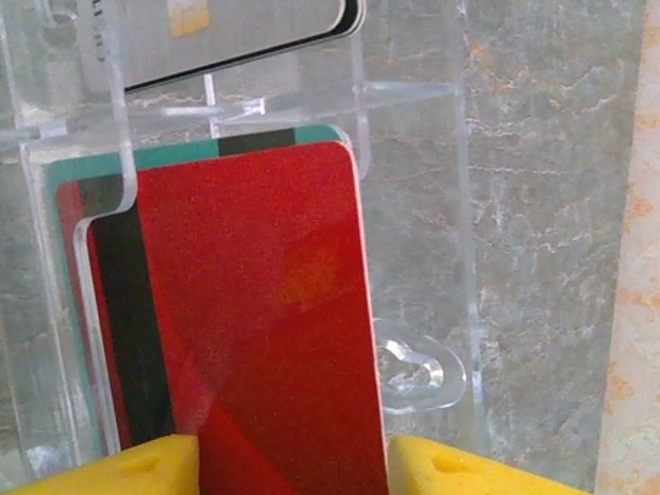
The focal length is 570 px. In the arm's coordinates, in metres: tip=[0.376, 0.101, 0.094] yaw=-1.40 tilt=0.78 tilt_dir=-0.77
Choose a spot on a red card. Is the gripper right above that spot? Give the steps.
Red card: at (254, 327)
Where the gripper would land: (297, 462)
Gap right in the picture ≈ -0.010 m
Gap up in the picture ≈ 0.024 m
Picture right, in the arm's axes = (cos(yaw), sin(yaw)) = (cos(-1.40), sin(-1.40)) = (0.170, -0.985)
Picture up, in the arm's axes = (-sin(yaw), cos(yaw)) = (0.985, 0.170)
Move = gap right × picture right + gap up × picture up = -0.010 × (0.170, -0.985) + 0.024 × (0.985, 0.170) = (0.022, 0.014) m
Target = tip + move = (0.376, 0.101) + (0.022, 0.014) = (0.398, 0.115) m
Length of the move = √(0.022² + 0.014²) = 0.026 m
Lined up (within 0.02 m)? 0.026 ≥ 0.02, so no
